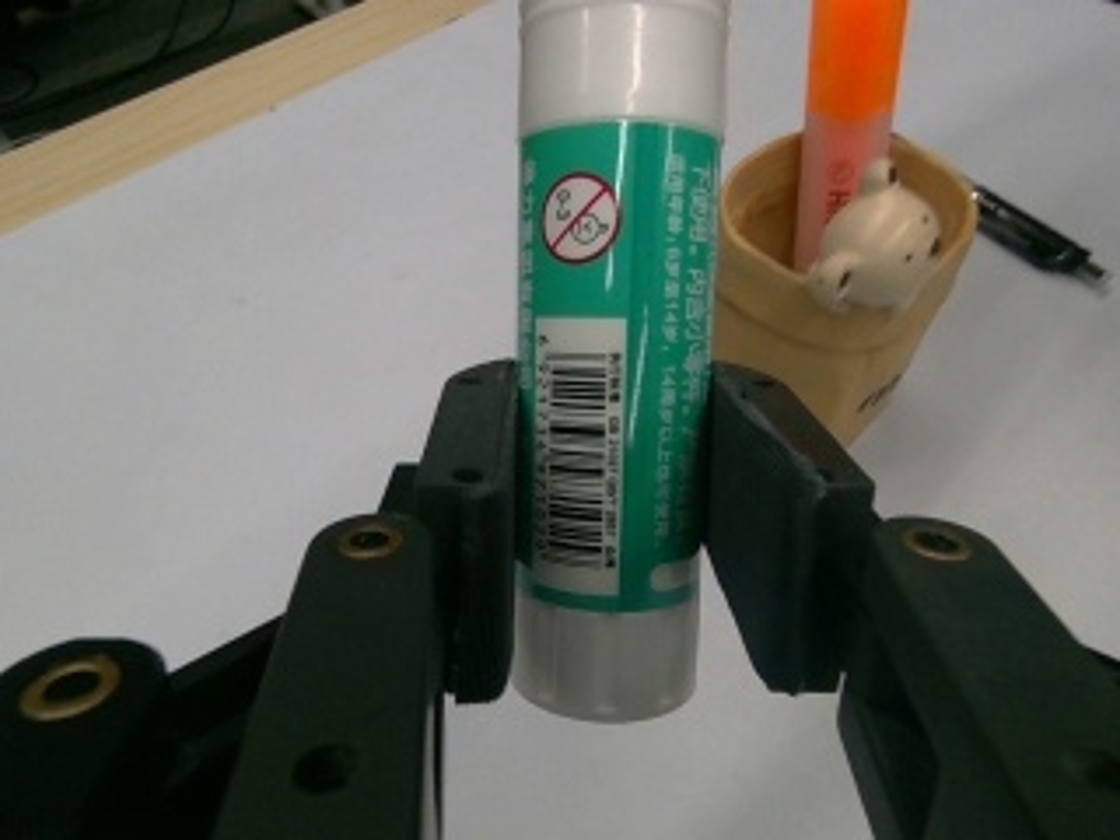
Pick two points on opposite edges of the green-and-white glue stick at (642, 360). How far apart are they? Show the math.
Real size ~ 2.3 cm
Edges: (517, 359), (710, 362)
Size in pixels = sqrt((710 - 517)**2 + (362 - 359)**2) = 193 px
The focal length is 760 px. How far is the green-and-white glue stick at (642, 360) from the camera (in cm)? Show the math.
Distance from the camera = focal length * real size / size in pixels = 760 * 2.3 / 193 = 9.1 cm
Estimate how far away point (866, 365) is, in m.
0.21
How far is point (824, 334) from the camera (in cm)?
19.8
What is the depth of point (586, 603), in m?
0.09
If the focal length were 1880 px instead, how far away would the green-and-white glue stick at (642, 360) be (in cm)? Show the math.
Distance from the camera = focal length * real size / size in pixels = 1880 * 2.3 / 193 = 22.4 cm
